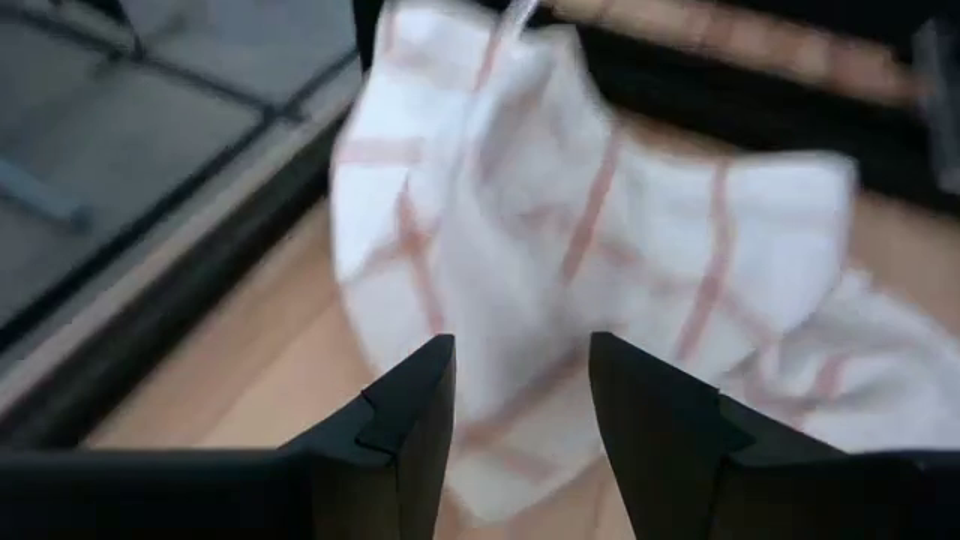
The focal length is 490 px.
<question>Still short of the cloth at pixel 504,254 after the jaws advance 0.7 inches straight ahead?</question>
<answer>Yes</answer>
